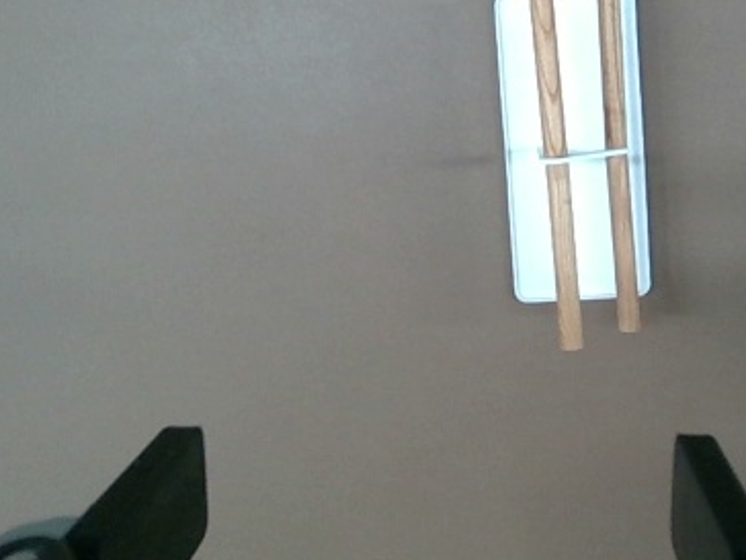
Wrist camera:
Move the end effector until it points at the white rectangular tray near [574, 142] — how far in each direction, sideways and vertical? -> right by 6.7 cm, up by 5.4 cm
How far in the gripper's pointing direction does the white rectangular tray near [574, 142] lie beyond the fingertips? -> 38.1 cm
